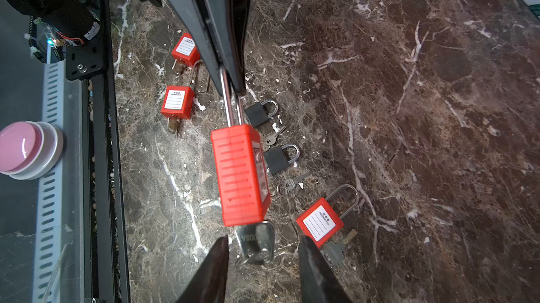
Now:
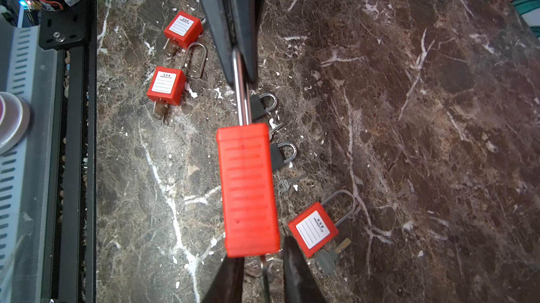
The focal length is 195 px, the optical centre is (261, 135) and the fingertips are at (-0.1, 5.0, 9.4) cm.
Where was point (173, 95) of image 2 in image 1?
[183, 110]
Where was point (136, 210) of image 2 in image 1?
[159, 216]
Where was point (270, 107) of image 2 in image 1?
[272, 113]
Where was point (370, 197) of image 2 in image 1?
[373, 189]
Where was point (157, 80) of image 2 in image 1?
[168, 98]
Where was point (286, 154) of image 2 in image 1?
[290, 155]
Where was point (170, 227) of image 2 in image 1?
[190, 229]
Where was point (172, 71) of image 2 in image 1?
[181, 88]
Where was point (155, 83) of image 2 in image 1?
[166, 100]
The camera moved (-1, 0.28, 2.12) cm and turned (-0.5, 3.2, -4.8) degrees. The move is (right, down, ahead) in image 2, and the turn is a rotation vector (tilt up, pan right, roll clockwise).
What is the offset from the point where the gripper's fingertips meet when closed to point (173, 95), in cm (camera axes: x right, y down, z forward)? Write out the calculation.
In image 1: (183, 110)
Lens distortion: small
Corrected for the turn = (183, 110) rotated by (0.5, -3.2, 4.8) degrees = (172, 101)
Disparity in y = 101 - 95 = 6 px, too small to triangulate
Depth by eye ≈ 27.0 cm
Right of the camera ≈ -12.3 cm
Down from the camera ≈ -5.2 cm
Offset = (right, down, depth) - fingertips = (-12.3, -5.2, 27.0) - (-0.1, 5.0, 9.4) = (-12.2, -10.2, 17.6) cm
If I closed now, would that point be between the fingertips? no
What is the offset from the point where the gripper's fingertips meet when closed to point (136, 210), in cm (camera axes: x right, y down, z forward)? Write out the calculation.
In image 1: (159, 216)
Lens distortion: small
Corrected for the turn = (159, 216) rotated by (0.5, -3.2, 4.8) degrees = (138, 207)
Disparity in y = 207 - 210 = -3 px, too small to triangulate
Depth by eye ≈ 24.8 cm
Right of the camera ≈ -16.0 cm
Down from the camera ≈ 8.9 cm
Offset = (right, down, depth) - fingertips = (-16.0, 8.9, 24.8) - (-0.1, 5.0, 9.4) = (-15.9, 3.9, 15.4) cm
If I closed now, would that point be between the fingertips? no
